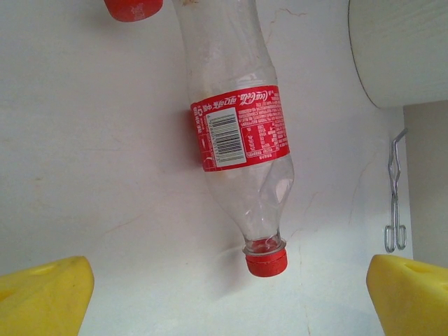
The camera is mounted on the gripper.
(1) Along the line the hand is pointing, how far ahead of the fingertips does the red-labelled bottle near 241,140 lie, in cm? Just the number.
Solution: 9
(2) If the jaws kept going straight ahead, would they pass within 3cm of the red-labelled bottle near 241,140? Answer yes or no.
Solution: Yes.
